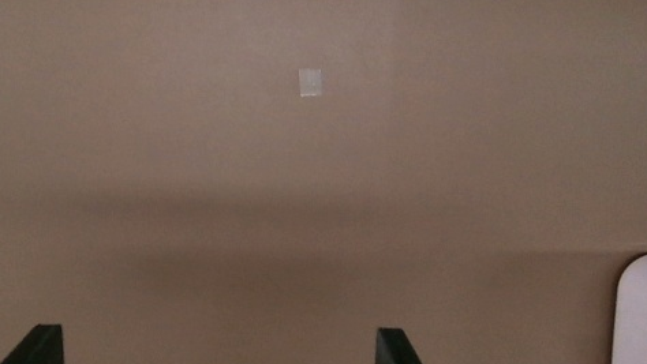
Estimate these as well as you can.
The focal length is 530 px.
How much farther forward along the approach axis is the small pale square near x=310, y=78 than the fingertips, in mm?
I'd say 429 mm.
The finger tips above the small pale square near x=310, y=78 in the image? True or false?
False.
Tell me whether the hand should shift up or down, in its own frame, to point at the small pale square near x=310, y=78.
It's up.
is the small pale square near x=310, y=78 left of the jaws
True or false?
false
